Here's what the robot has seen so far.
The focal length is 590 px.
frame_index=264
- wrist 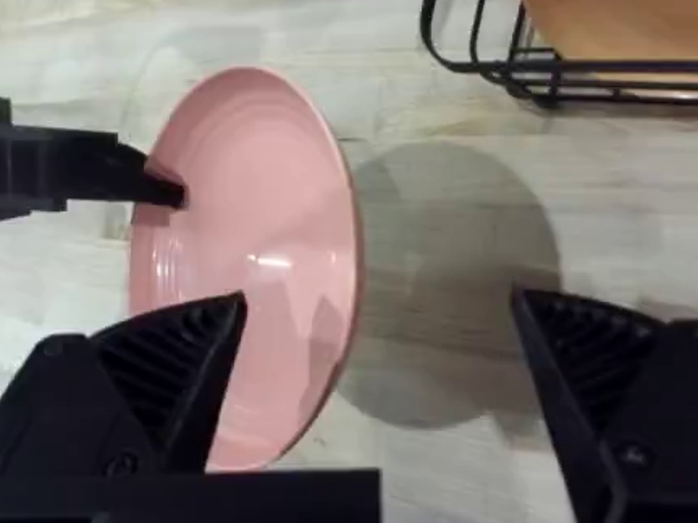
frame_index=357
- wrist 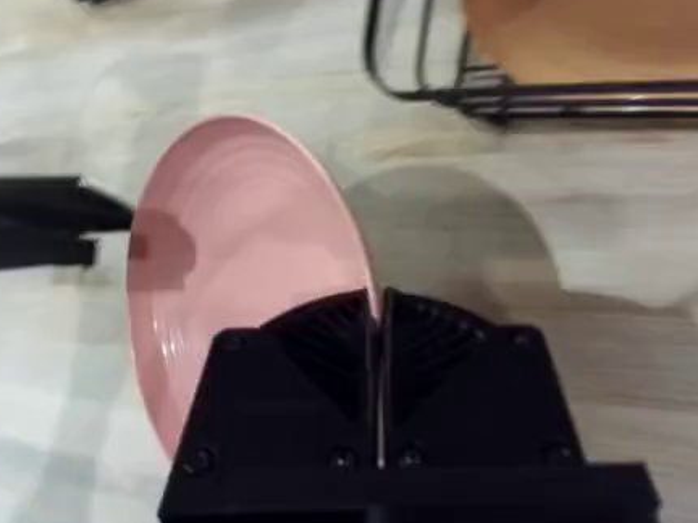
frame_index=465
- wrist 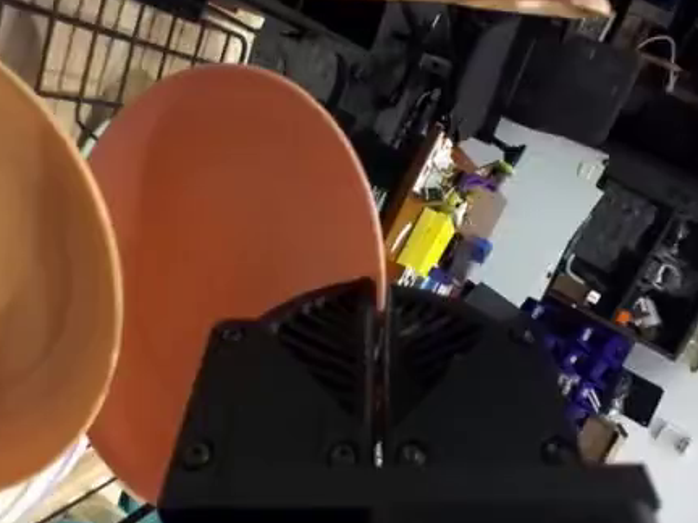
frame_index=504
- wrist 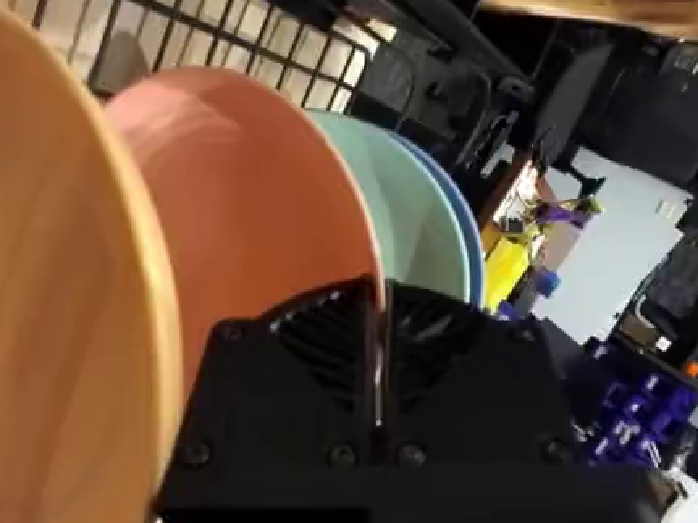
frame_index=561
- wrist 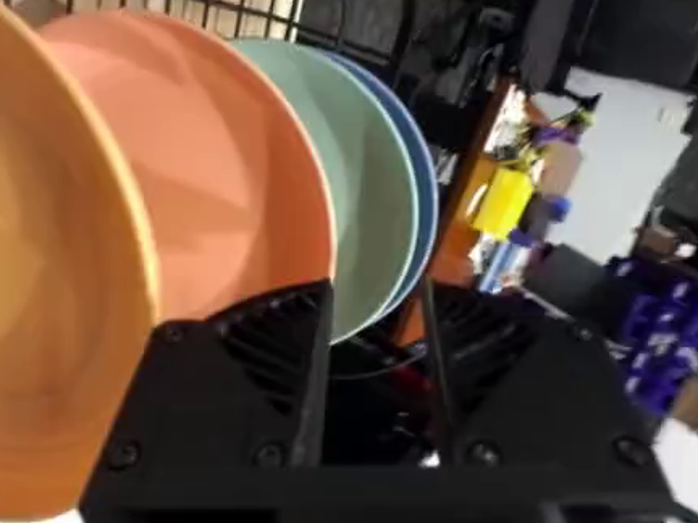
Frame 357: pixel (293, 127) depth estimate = 426 millimeters
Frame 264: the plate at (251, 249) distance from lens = 290 millimeters
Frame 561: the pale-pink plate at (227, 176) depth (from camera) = 253 millimeters
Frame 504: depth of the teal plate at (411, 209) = 313 millimeters
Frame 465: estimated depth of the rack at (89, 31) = 345 millimeters
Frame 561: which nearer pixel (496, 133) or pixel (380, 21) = pixel (496, 133)
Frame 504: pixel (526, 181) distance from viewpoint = 1508 millimeters
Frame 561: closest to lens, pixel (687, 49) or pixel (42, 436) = pixel (42, 436)
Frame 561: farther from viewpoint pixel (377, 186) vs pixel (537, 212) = pixel (537, 212)
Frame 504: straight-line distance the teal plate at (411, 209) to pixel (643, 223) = 4407 millimeters
